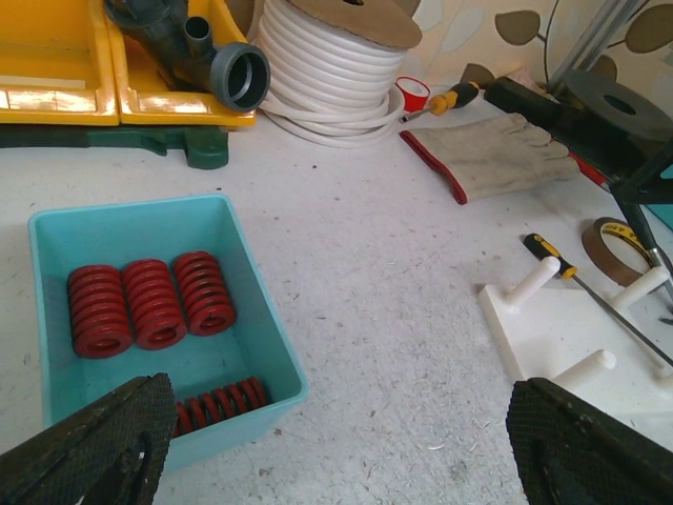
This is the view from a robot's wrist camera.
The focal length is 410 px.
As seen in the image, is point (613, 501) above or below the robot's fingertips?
Below

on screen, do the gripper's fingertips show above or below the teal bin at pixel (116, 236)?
Below

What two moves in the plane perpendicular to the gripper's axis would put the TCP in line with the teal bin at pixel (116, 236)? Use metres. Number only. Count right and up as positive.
(-0.142, -0.024)

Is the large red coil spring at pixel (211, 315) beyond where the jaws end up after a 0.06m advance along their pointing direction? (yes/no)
Yes

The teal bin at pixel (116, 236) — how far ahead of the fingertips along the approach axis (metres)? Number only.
0.158

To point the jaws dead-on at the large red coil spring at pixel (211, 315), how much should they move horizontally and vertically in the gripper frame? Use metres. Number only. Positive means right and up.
(-0.085, -0.072)

